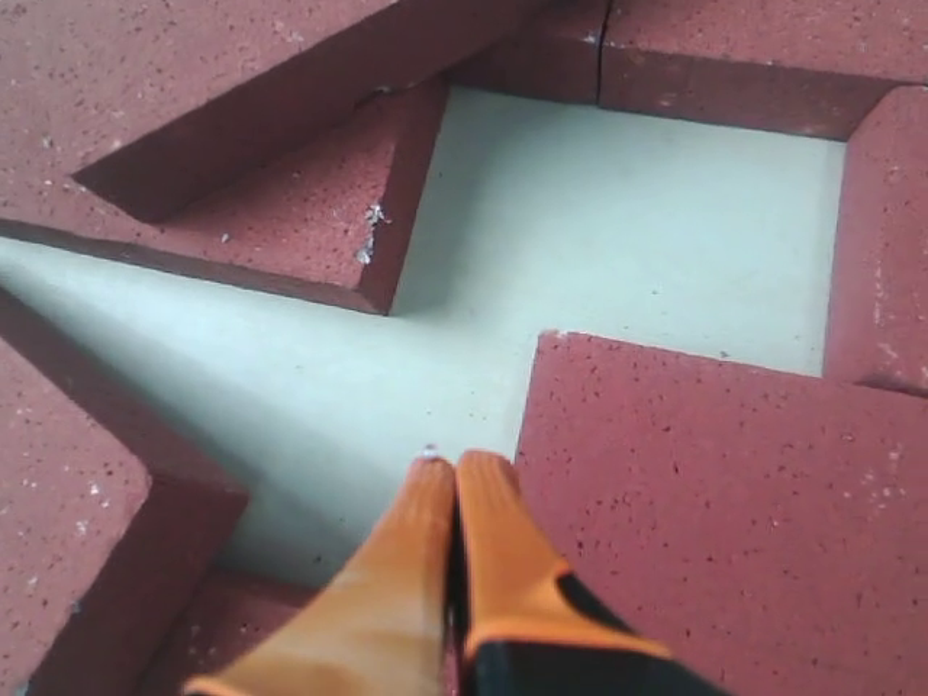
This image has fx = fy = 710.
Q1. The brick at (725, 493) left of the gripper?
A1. no

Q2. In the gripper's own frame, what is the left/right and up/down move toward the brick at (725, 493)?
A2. 93 millimetres right / 71 millimetres down.

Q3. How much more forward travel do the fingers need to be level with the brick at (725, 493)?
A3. 108 millimetres forward.

